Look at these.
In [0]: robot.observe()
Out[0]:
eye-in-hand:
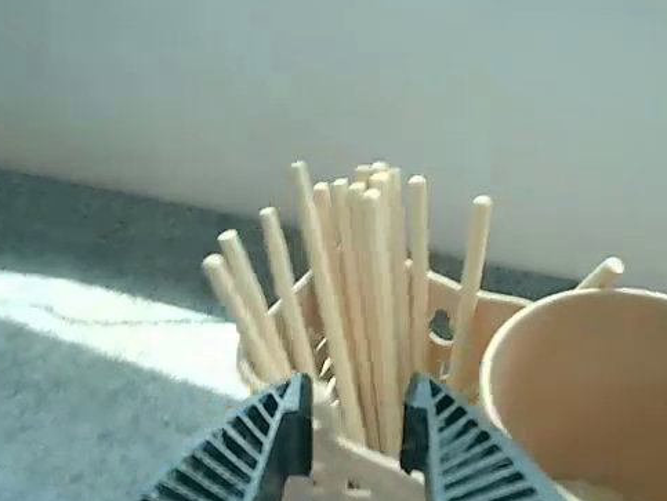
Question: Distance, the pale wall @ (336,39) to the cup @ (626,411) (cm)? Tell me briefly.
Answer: Approximately 28.0 cm.

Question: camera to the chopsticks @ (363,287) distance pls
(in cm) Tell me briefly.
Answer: 20.1 cm or so.

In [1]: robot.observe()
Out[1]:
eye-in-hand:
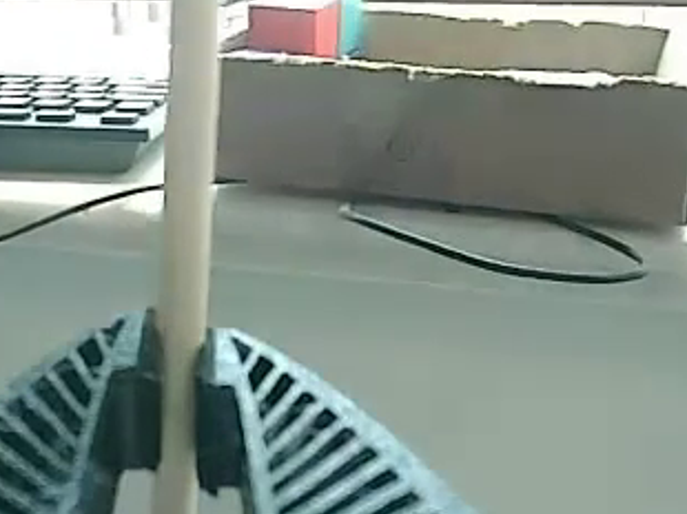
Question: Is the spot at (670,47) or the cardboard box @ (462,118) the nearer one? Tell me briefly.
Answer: The cardboard box @ (462,118), by the look of it.

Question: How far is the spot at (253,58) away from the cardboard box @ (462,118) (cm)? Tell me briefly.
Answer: Roughly 7.8 cm in a straight line.

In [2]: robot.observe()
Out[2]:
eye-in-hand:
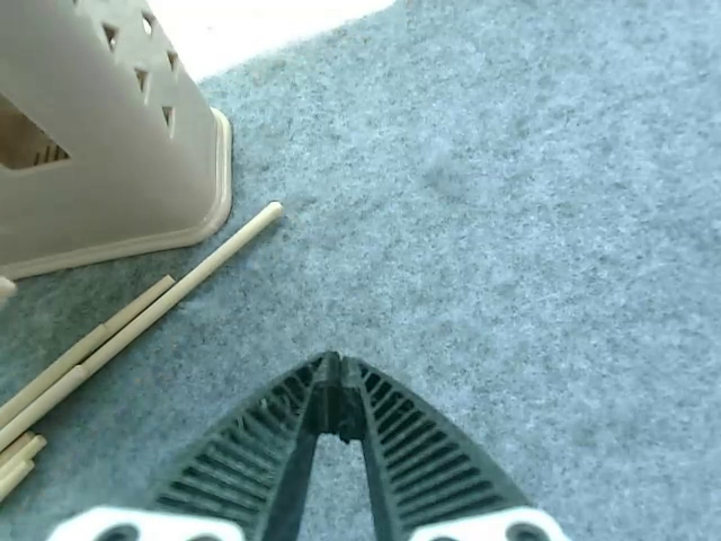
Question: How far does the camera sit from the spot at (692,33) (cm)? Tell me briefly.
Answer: Somewhere near 21.7 cm.

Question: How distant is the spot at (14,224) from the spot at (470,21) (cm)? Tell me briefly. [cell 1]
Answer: About 22.1 cm, straight-line.

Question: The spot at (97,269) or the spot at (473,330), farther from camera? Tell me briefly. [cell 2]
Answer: The spot at (97,269).

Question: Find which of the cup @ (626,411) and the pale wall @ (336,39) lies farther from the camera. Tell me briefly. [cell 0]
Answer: The pale wall.

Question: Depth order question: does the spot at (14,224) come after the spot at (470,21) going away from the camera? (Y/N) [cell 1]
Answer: N.

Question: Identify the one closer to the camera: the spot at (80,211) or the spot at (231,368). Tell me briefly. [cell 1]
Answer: The spot at (231,368) is closest.

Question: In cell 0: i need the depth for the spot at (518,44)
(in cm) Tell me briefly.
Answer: Its depth is about 34.9 cm.

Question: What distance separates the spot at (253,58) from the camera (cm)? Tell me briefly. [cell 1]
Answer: Its depth is about 35.8 cm.

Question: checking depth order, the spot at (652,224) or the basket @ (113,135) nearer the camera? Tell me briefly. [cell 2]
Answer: Pretty sure it's the basket @ (113,135).

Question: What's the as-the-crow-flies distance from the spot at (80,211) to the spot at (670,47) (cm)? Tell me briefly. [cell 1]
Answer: 24.4 cm

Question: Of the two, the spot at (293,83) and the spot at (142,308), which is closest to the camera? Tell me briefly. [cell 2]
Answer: The spot at (142,308), it seems.

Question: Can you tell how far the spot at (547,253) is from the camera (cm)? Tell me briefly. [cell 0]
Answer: Estimated at 43.4 cm.

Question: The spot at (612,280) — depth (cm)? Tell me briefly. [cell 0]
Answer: Its depth is about 16.7 cm.

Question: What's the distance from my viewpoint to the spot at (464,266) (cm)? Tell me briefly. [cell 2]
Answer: Somewhere near 18.5 cm.

